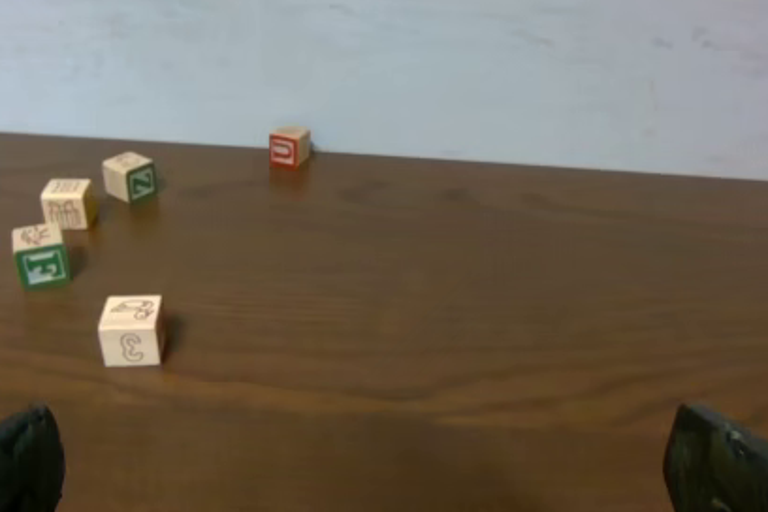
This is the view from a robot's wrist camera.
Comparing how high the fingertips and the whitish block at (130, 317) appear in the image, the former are lower.
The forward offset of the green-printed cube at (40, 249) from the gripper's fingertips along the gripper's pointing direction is 10.9 inches.
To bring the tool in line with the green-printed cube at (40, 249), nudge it left.
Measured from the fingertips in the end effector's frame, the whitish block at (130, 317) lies 4.9 inches to the left, 4.2 inches down and 8.4 inches forward.
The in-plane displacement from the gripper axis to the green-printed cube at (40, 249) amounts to 7.9 inches to the left and 3.8 inches down.
